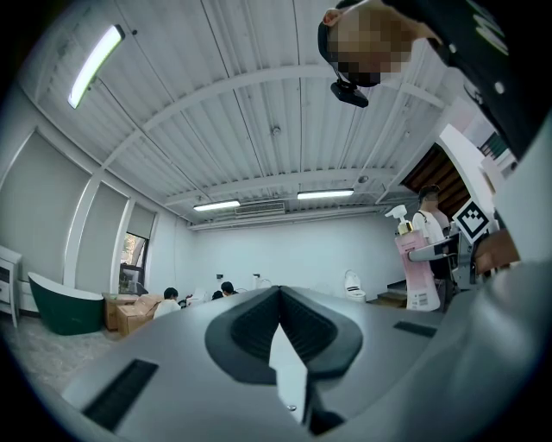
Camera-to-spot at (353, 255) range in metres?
3.21 meters
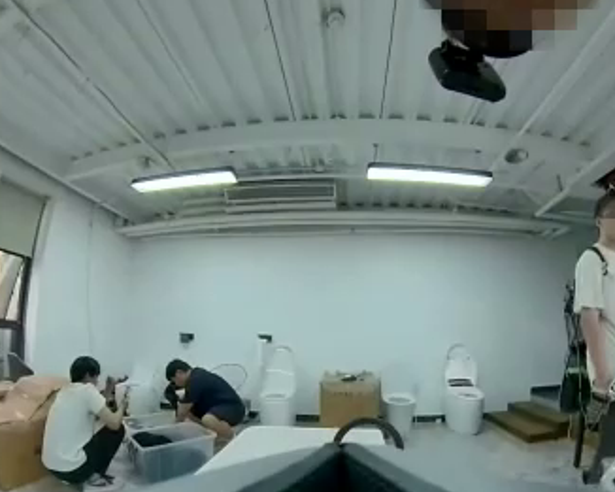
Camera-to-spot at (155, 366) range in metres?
3.43 meters
